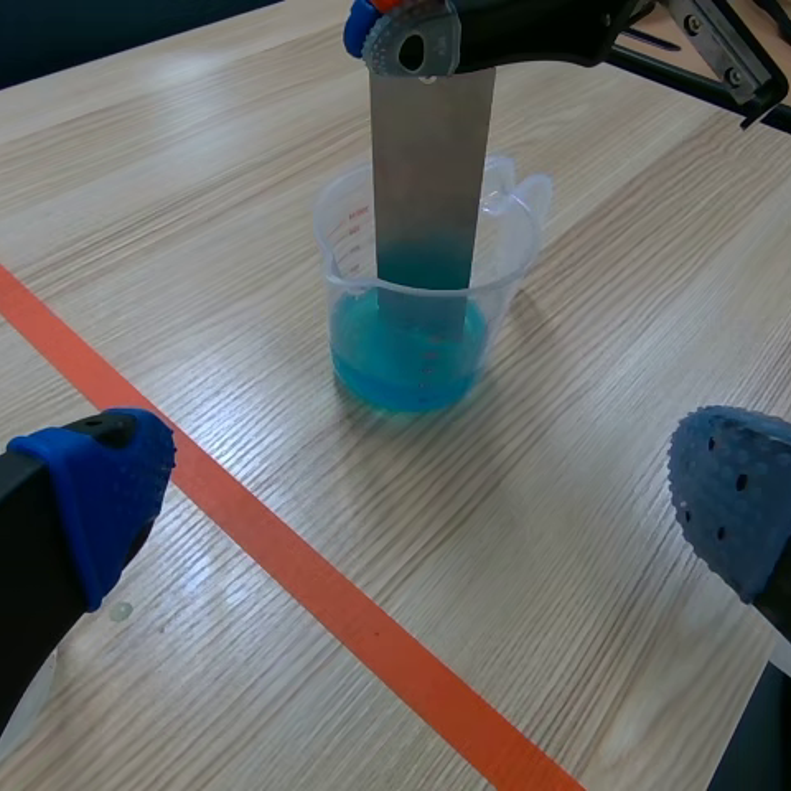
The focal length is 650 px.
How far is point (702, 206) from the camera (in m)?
0.444
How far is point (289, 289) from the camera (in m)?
0.362
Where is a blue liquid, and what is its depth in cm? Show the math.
Location: (404, 366)
Edges: (332, 342), (482, 363)
Size in the image = sqrt((482 - 332)**2 + (363 - 342)**2) = 151 px
Real size ~ 6.9 cm
Distance from the camera = focal length * real size / size in the image = 650 * 6.9 / 151 = 29.7 cm
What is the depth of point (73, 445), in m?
0.085
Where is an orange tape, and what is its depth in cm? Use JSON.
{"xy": [444, 701], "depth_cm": 22.8}
